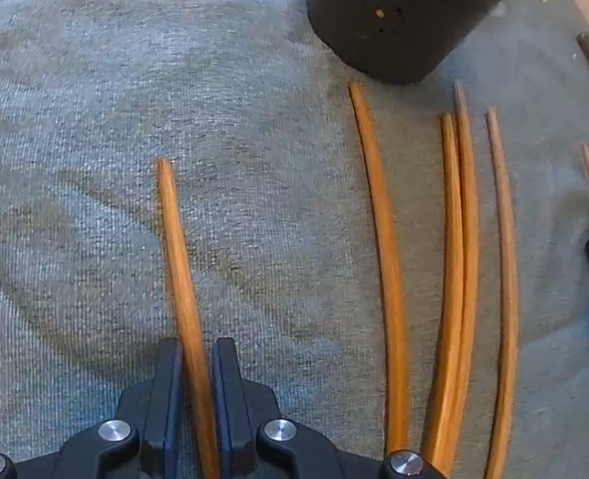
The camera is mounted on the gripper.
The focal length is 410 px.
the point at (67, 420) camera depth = 104 millimeters
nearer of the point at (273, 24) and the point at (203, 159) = the point at (203, 159)
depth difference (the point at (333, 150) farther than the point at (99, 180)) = 35 millimeters
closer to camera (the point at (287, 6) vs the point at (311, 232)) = the point at (311, 232)
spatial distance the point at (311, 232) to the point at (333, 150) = 37 millimeters
